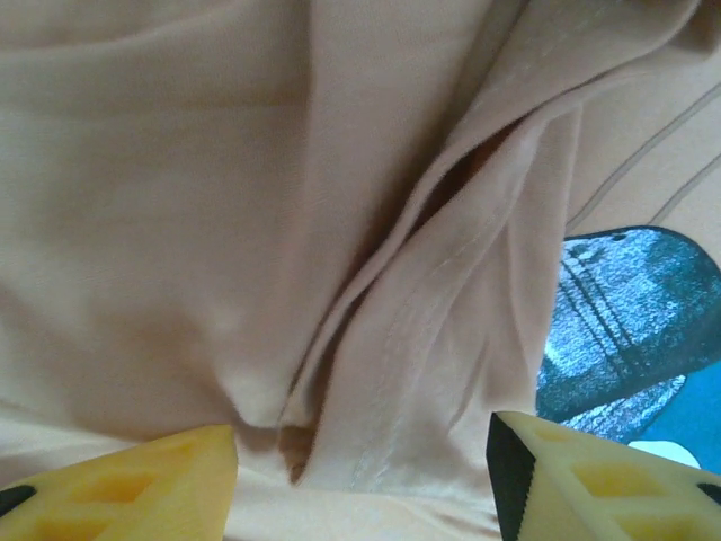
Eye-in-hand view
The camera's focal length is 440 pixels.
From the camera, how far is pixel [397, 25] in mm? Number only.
73

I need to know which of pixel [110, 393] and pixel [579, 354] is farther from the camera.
pixel [579, 354]

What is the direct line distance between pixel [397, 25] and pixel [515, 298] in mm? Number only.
63

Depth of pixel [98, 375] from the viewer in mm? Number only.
90

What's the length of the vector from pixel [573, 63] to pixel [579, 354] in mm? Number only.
71

